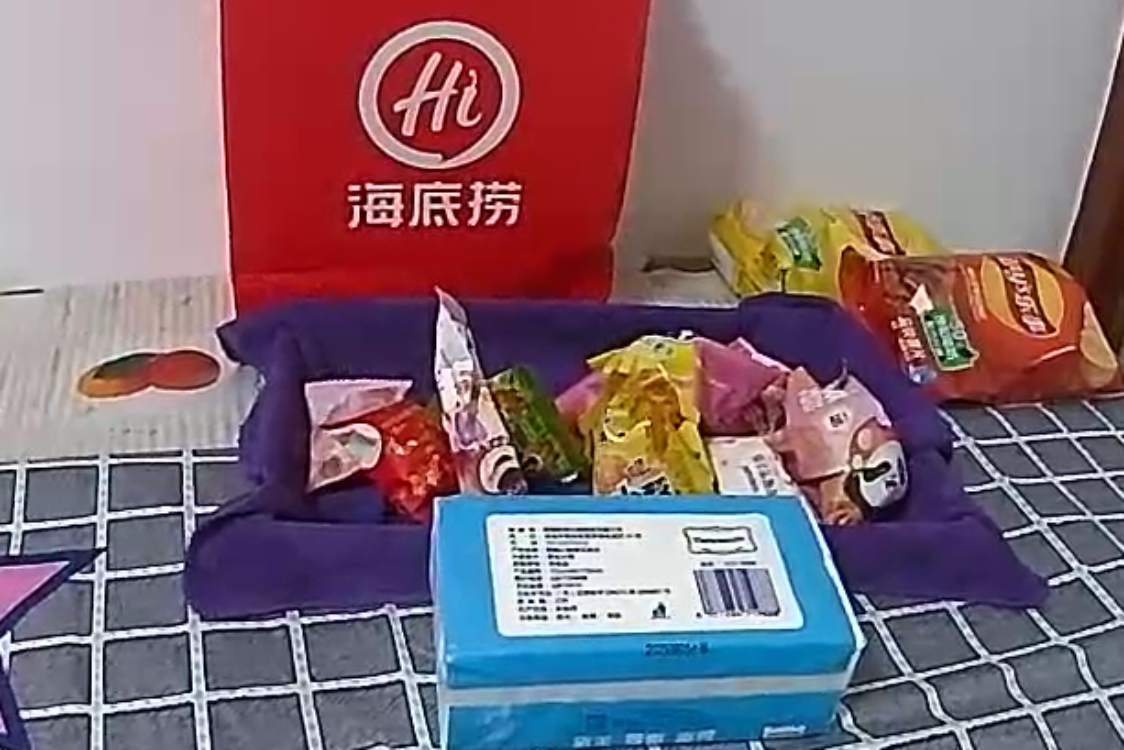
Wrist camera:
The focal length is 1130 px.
- Starting from the middle of the photo, should the arm slide right or left to touch the purple cloth tray at (274, 549)?
- Left.
- Gust hitting the purple cloth tray at (274, 549) on its outward-facing side: would it move left or right in the photo?
- Right.
